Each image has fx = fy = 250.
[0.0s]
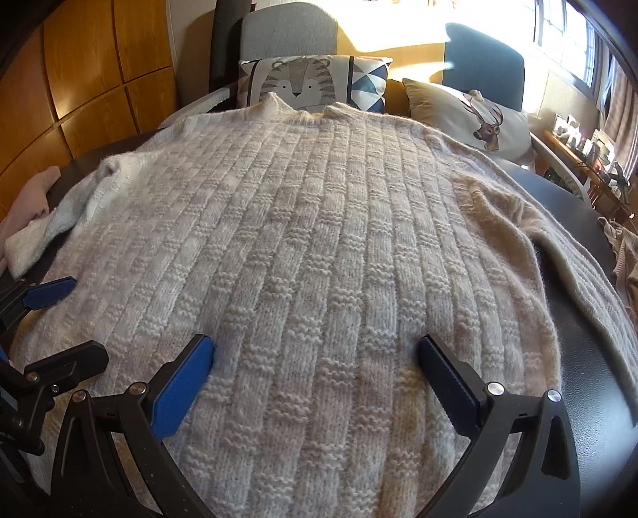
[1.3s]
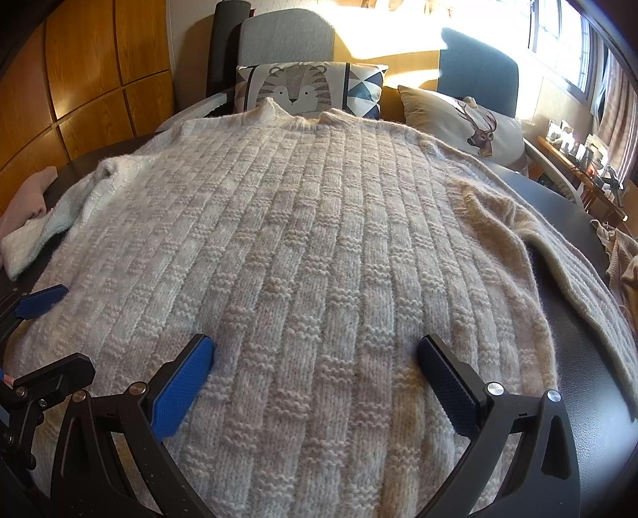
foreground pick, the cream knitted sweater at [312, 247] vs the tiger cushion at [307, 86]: cream knitted sweater
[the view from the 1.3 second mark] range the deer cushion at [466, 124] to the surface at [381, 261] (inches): 30.3
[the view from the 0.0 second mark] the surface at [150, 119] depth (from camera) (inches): 33.7
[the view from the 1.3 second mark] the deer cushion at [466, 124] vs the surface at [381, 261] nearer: surface at [381, 261]
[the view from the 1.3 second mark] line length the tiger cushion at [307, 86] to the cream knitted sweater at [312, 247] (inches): 29.0
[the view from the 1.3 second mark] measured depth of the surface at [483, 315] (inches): 4.7
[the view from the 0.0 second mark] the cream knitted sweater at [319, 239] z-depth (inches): 5.9
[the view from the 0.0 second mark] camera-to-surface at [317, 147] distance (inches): 9.2
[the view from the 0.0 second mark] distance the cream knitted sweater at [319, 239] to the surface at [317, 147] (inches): 5.3
